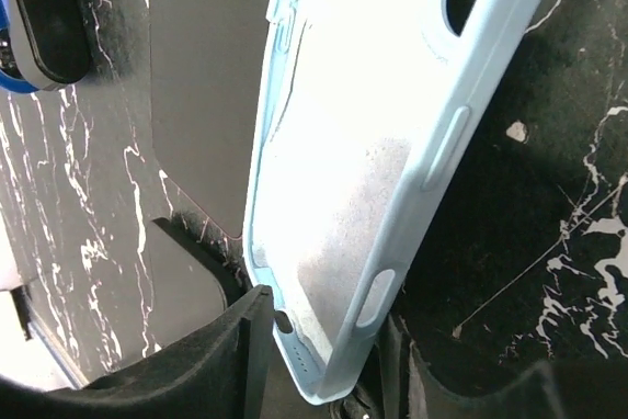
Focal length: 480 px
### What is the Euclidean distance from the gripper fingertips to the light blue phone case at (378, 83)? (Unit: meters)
0.069 meters, roughly.

